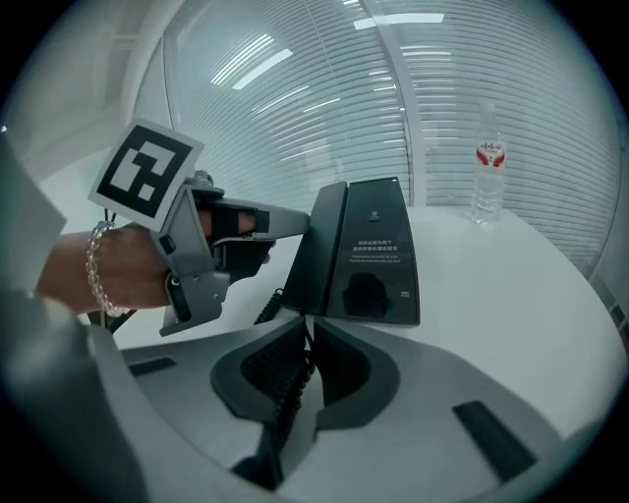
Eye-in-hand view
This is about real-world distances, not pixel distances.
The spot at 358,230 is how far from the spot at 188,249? It comes to 6.3 inches.
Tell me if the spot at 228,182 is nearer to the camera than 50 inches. yes
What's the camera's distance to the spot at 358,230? It's 6.1 inches away.
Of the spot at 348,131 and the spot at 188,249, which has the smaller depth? I'd say the spot at 188,249.
